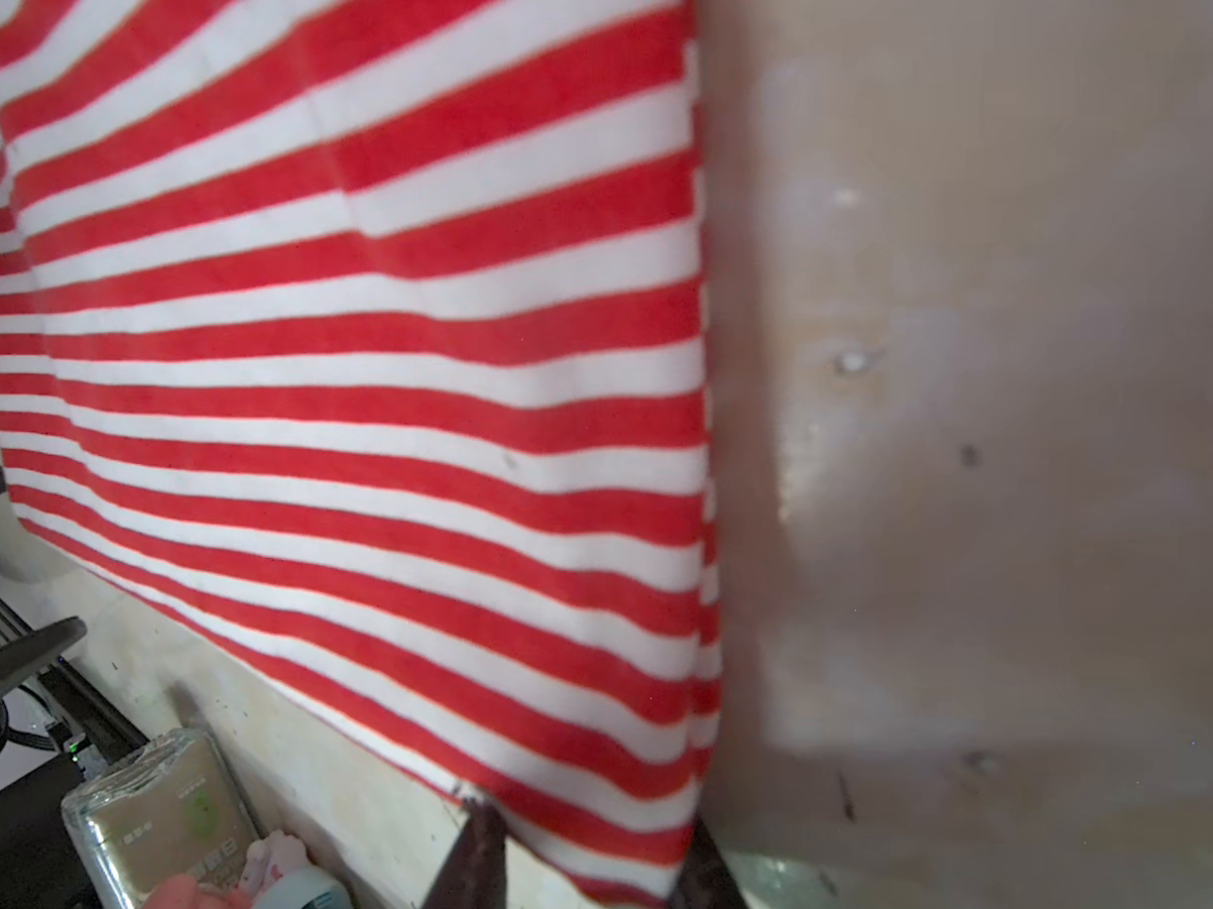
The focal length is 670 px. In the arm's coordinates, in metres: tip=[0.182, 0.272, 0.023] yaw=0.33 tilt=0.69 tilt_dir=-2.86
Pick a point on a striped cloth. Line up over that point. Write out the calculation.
Striped cloth: pixel (309, 134)
Going straight down, the gripper lands at: (572, 840)
Error right in the picture ≈ -0.028 m
Error up in the picture ≈ 0.085 m
Picture right, in the arm's axes = (cos(yaw), sin(yaw)) = (cos(0.33), sin(0.33)) = (0.946, 0.324)
Picture up, in the arm's axes = (-sin(yaw), cos(yaw)) = (-0.324, 0.946)
Move = error right · picture right + error up · picture up = -0.028 · (0.946, 0.324) + 0.085 · (-0.324, 0.946) = (-0.054, 0.071) m
Goal = tip + move = (0.182, 0.272) + (-0.054, 0.071) = (0.128, 0.343) m
Distance to move = √((-0.054)² + 0.071²) = 0.089 m
Lined up before the move (within 0.02 m)? 0.089 ≥ 0.02, so no
